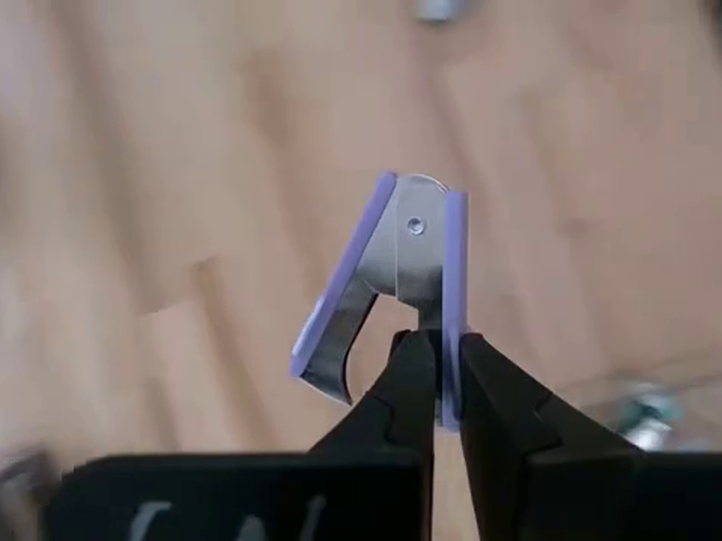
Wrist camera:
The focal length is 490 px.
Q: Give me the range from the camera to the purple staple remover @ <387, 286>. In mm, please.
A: 119mm.
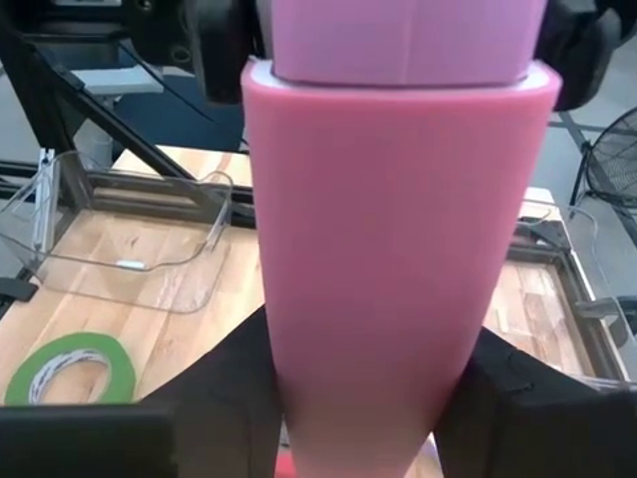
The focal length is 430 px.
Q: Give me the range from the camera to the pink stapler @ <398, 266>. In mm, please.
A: 62mm.
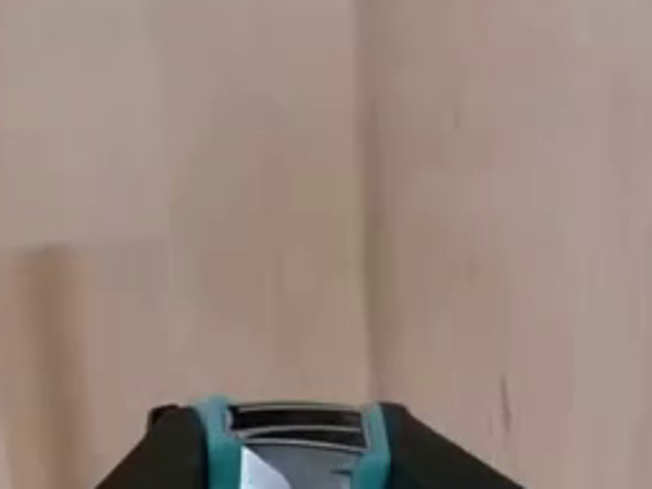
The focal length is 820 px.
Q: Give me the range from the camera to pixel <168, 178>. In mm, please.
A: 191mm.
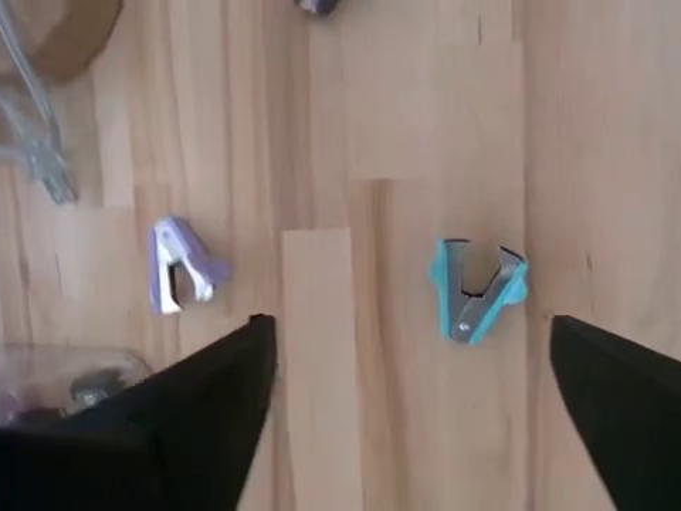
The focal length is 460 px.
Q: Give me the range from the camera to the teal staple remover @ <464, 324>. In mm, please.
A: 230mm.
